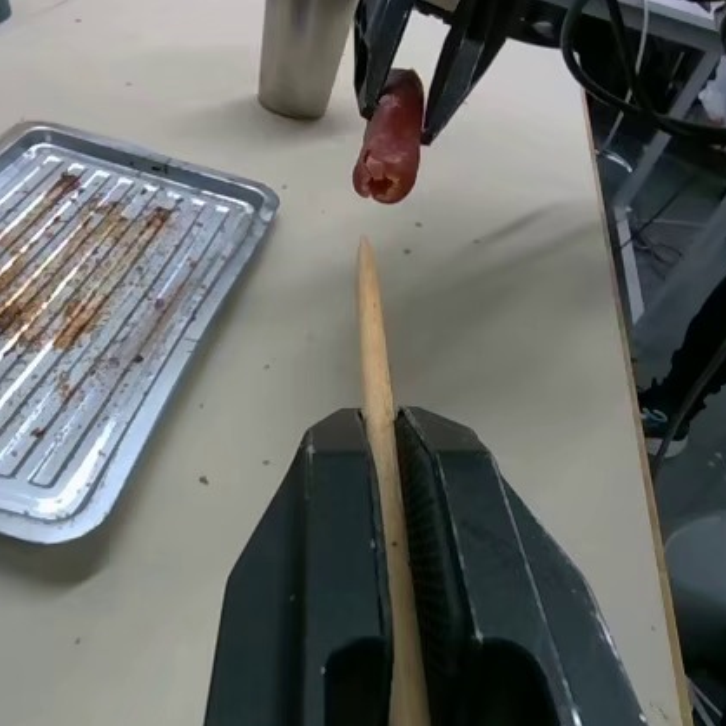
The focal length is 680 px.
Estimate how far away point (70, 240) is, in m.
0.301
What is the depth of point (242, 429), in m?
0.244
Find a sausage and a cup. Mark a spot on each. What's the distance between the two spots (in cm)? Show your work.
Sausage: pixel (388, 164), depth ≈ 18.1 cm
Cup: pixel (310, 2), depth ≈ 39.5 cm
Offset across the image ≈ 17.1 cm
Depth offset = 39.5 - 18.1 = 21.4 cm
Straight-line distance = √(offset across the image² + depth offset²) = √(17.1² + 21.4²) = 27.4 cm
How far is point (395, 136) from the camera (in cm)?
18.8
